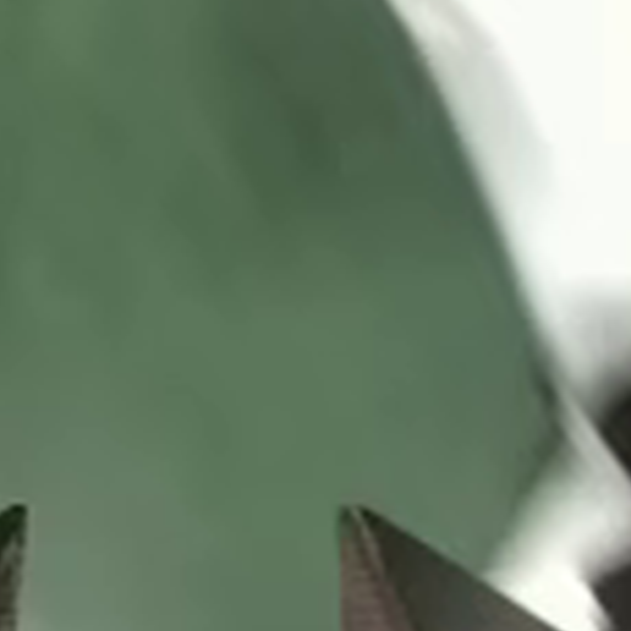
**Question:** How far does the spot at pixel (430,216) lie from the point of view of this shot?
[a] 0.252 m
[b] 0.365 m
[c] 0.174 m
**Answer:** [a]

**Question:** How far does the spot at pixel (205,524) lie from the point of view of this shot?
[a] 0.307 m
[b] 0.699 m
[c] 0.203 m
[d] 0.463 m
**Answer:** [a]

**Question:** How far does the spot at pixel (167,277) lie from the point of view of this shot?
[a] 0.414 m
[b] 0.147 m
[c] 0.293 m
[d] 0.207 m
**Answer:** [c]

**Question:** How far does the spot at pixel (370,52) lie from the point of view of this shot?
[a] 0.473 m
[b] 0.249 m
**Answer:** [b]

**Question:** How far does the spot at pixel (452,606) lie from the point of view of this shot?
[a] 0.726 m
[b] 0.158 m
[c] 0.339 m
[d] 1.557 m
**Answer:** [b]

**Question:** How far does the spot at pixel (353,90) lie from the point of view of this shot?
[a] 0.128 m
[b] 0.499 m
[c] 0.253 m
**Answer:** [c]

